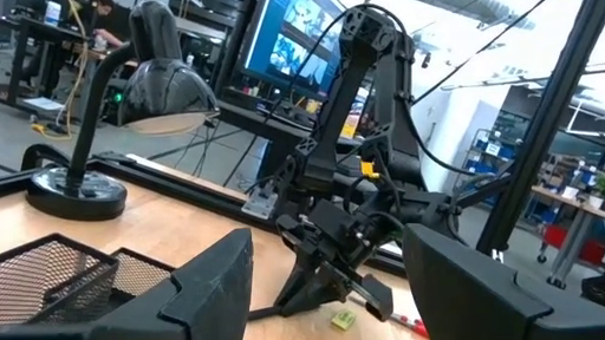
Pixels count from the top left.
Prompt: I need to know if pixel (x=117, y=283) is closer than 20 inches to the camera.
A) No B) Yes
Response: B

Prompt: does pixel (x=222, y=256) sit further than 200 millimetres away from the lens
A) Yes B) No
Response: B

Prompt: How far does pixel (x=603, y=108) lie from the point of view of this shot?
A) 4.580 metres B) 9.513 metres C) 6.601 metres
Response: A

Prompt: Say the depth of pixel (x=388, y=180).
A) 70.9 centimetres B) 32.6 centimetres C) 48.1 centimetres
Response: C

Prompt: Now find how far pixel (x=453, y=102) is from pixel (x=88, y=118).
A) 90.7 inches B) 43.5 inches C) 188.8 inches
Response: C

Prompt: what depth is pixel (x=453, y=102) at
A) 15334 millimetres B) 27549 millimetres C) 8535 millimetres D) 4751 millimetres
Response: D

